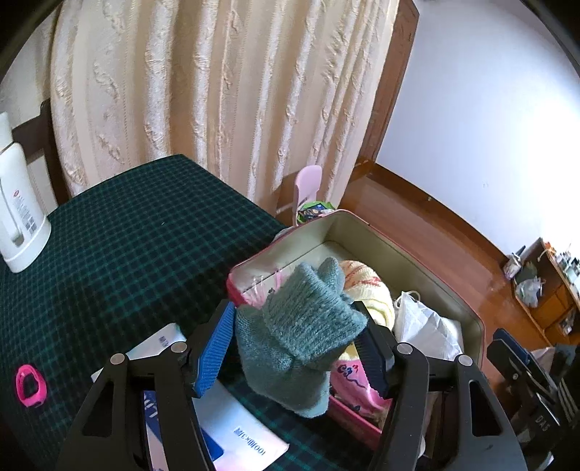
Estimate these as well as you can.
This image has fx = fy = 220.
Q: please estimate depth for the point at x=366, y=226
Roughly is fine.
A: 265 mm.
Q: Is the separation between the point at x=432, y=158 and the camera under 1100 mm? Yes or no?
A: No.
Q: Am I right that the point at x=195, y=399 is closer to the camera than the point at x=413, y=219, or not? Yes or no?
A: Yes.
Q: So how far away from us is the point at x=265, y=199 in this picture? Roughly is fine.
A: 1012 mm.
Q: Where along the depth axis is the point at x=273, y=192, counting from the camera? Roughly is fine.
A: 1011 mm.
Q: What is the depth value of the point at x=383, y=167? Roughly is fine.
A: 2196 mm.
